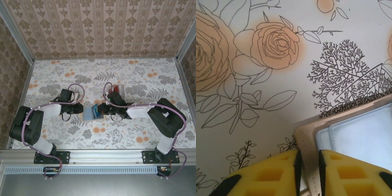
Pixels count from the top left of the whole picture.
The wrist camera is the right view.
Which one's nearer, pixel (x=241, y=126) or pixel (x=376, y=90)?
1: pixel (x=241, y=126)
2: pixel (x=376, y=90)
1
What's the distance between pixel (x=218, y=33) and pixel (x=288, y=24)?
1: 2.7 inches
2: 1.4 inches
2
If I'm looking through this camera, how far away is pixel (x=288, y=24)?
1: 6.4 inches
2: 20.3 inches
3: 11.4 inches
4: 3.6 inches
4
What is the distance between the camera and pixel (x=218, y=33)?
1: 6.0 inches
2: 1.7 inches
3: 3.2 inches
3
Pixel (x=197, y=165) is how far from the camera?
1: 1.0 inches
2: 3.1 inches
3: 0.6 inches
4: 1.8 inches
2
Find the depth of pixel (x=222, y=113).
1: 5.5 inches
2: 9.4 inches
3: 3.2 inches
3
Find the distance between pixel (x=222, y=51) and the camera.
1: 5.5 inches
2: 3.2 inches
2
